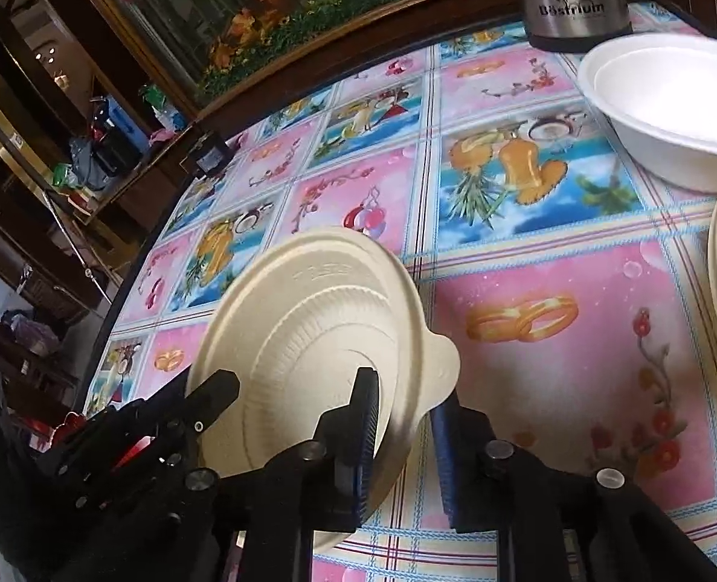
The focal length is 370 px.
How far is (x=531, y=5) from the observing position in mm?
265

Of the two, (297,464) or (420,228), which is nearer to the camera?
(297,464)

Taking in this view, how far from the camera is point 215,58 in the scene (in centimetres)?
115.7

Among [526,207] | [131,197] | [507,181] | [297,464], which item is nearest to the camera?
[297,464]

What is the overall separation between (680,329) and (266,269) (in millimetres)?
202

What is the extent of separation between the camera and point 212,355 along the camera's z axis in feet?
0.623

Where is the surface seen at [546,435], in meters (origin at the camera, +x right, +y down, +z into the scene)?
(0.075, 0.060, 0.129)

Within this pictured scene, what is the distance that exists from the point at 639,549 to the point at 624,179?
204 millimetres

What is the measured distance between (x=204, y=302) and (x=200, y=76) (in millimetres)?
1368

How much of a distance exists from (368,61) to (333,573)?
24.14 inches

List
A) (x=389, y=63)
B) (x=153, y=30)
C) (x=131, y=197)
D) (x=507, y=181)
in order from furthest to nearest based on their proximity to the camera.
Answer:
1. (x=131, y=197)
2. (x=153, y=30)
3. (x=389, y=63)
4. (x=507, y=181)

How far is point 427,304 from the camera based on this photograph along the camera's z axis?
0.648ft

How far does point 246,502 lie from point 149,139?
1.774 meters

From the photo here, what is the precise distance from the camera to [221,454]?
0.552 ft

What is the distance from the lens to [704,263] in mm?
121

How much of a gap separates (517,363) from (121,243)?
238.5 centimetres

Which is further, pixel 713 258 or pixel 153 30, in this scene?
pixel 153 30

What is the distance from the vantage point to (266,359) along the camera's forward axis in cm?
19.4

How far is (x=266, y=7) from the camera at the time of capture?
3.155 ft

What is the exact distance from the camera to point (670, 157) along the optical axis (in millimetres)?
123

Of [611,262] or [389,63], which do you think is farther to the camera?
[389,63]

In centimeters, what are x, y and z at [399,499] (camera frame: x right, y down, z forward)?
(1.6, 9.2, 14.5)

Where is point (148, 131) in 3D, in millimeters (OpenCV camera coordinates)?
(-963, -699, 1369)
